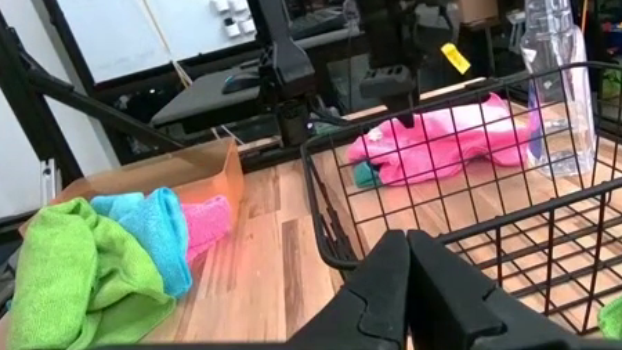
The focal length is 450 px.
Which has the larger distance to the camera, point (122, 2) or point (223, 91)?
Point (122, 2)
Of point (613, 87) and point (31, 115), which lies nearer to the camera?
Point (31, 115)
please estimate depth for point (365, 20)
50cm
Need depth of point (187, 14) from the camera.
340cm
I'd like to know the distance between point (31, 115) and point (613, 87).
323cm
